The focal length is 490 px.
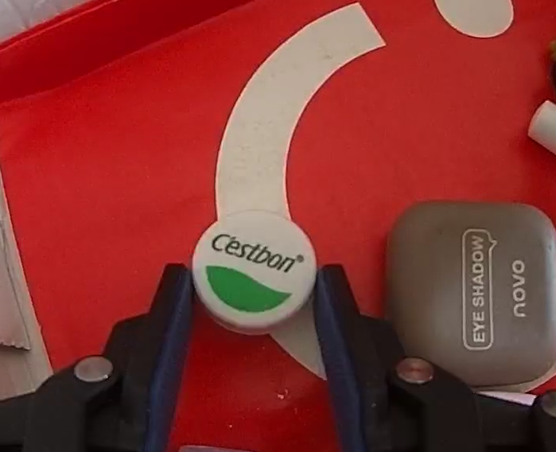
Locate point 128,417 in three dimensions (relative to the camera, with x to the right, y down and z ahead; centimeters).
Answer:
(-2.4, 3.2, 7.3)

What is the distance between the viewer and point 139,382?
7.8 centimetres

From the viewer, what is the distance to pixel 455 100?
0.149m

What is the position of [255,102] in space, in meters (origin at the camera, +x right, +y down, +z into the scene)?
(-0.007, -0.039, 0.150)

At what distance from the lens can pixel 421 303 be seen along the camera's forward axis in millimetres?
113

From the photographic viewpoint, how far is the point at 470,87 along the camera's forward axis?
150 millimetres

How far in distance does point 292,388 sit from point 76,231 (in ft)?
0.256

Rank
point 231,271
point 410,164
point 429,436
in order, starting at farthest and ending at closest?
point 410,164
point 231,271
point 429,436

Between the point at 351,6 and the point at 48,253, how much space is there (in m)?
0.131

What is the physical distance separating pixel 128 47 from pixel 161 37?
0.012 metres

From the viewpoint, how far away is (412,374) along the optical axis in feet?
0.262

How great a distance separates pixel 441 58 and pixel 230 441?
0.450ft

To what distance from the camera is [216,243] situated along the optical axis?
0.125m

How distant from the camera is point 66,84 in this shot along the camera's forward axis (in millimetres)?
151

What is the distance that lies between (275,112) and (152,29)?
1.98 inches

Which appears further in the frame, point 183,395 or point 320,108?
point 320,108

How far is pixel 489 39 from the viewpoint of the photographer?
155 mm

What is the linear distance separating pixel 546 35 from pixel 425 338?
125mm

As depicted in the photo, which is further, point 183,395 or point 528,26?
point 528,26

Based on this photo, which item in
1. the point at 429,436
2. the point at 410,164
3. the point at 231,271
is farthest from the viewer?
the point at 410,164

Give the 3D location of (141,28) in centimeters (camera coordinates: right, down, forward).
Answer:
(-4.5, -6.4, 14.5)

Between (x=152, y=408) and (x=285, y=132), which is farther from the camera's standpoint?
(x=285, y=132)

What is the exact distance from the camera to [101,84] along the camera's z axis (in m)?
0.151
